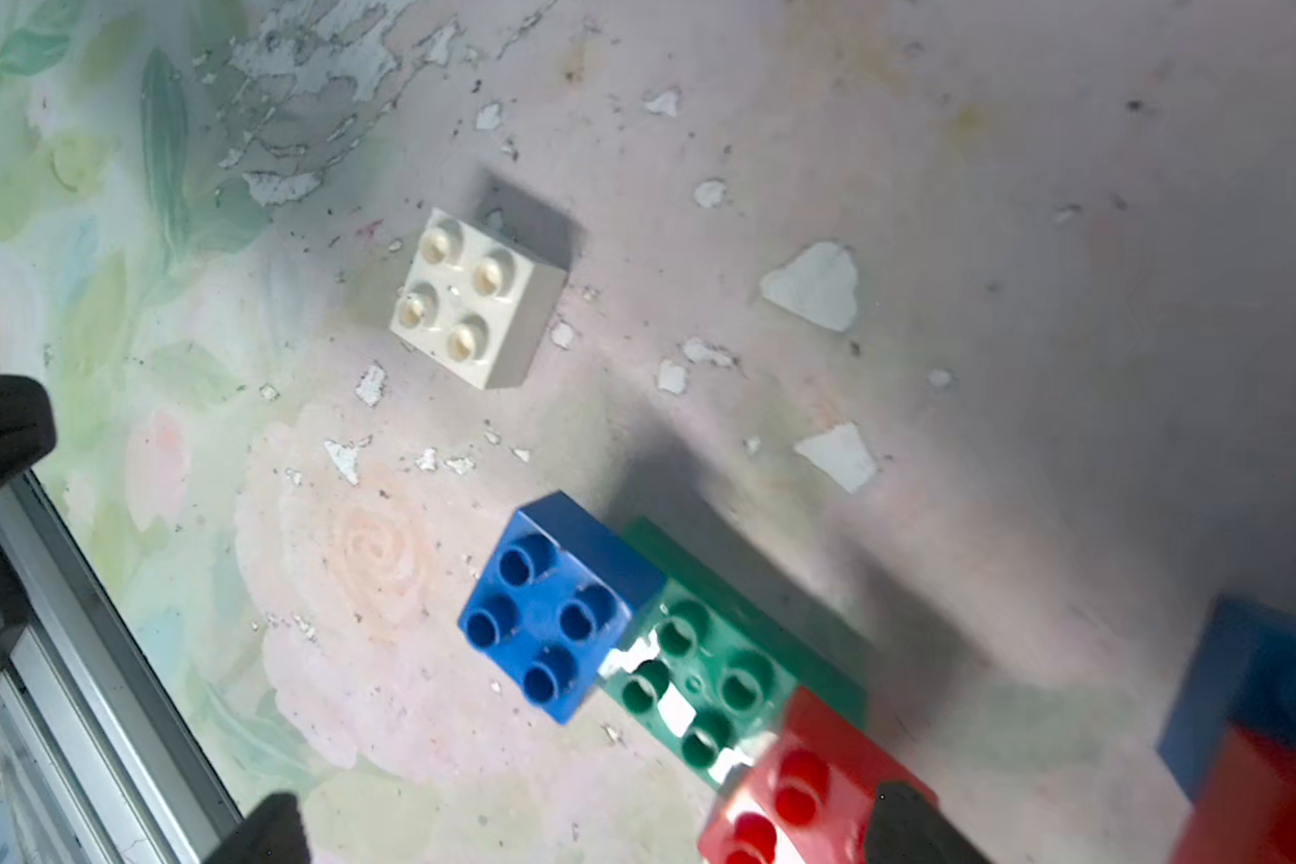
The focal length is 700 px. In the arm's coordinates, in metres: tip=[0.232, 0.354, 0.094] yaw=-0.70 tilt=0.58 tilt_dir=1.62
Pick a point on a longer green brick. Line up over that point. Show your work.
Longer green brick: at (715, 678)
Spot straight below the gripper: (681, 655)
Error right in the picture ≈ 0.007 m
Error up in the picture ≈ -0.003 m
Picture right, in the arm's axes = (cos(yaw), sin(yaw)) = (cos(-0.70), sin(-0.70)) = (0.765, -0.644)
Picture up, in the arm's axes = (-sin(yaw), cos(yaw)) = (0.644, 0.765)
Move = error right × picture right + error up × picture up = 0.007 × (0.765, -0.644) + (-0.003) × (0.644, 0.765) = (0.003, -0.007) m
Goal = tip + move = (0.232, 0.354) + (0.003, -0.007) = (0.235, 0.347) m
Length of the move = √(0.003² + (-0.007)²) = 0.008 m
Lined up before the move (within 0.02 m)? 0.008 < 0.02, so yes
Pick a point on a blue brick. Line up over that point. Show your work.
Blue brick: at (551, 603)
Spot straight below the gripper: (681, 655)
Error right in the picture ≈ -0.024 m
Error up in the picture ≈ 0.011 m
Picture right, in the arm's axes = (cos(yaw), sin(yaw)) = (cos(-0.70), sin(-0.70)) = (0.765, -0.644)
Picture up, in the arm's axes = (-sin(yaw), cos(yaw)) = (0.644, 0.765)
Move = error right × picture right + error up × picture up = -0.024 × (0.765, -0.644) + 0.011 × (0.644, 0.765) = (-0.011, 0.024) m
Goal = tip + move = (0.232, 0.354) + (-0.011, 0.024) = (0.221, 0.378) m
Length of the move = √((-0.011)² + 0.024²) = 0.026 m
Lined up before the move (within 0.02 m)? 0.026 ≥ 0.02, so no
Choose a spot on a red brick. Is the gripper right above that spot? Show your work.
Red brick: at (793, 850)
Spot straight below the gripper: (681, 655)
Error right in the picture ≈ 0.025 m
Error up in the picture ≈ -0.025 m
Picture right, in the arm's axes = (cos(yaw), sin(yaw)) = (cos(-0.70), sin(-0.70)) = (0.765, -0.644)
Picture up, in the arm's axes = (-sin(yaw), cos(yaw)) = (0.644, 0.765)
Move = error right × picture right + error up × picture up = 0.025 × (0.765, -0.644) + (-0.025) × (0.644, 0.765) = (0.003, -0.035) m
Goal = tip + move = (0.232, 0.354) + (0.003, -0.035) = (0.235, 0.319) m
Length of the move = √(0.003² + (-0.035)²) = 0.035 m
Lined up (within 0.02 m)? 0.035 ≥ 0.02, so no
